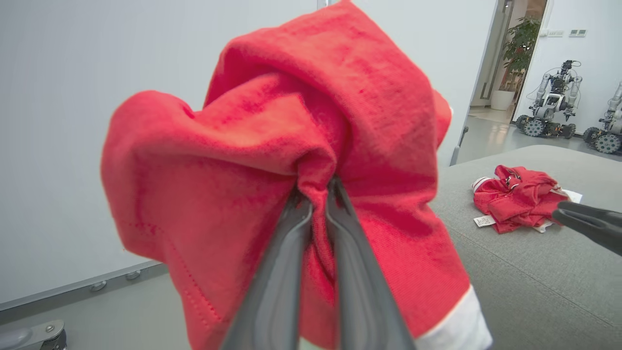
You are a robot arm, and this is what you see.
Please say whether the red clothing is too wide for gripper fingers that open to 300 millimeters.

no

So to get the red clothing to the potted plant, are we moving it closer to the camera or farther from the camera?

farther

Which lateral direction should the potted plant be displaced in so that it is horizontally centred in the frame, the camera remaining stationary?

left

Compared with the red clothing, is the potted plant down or up in the picture?

up

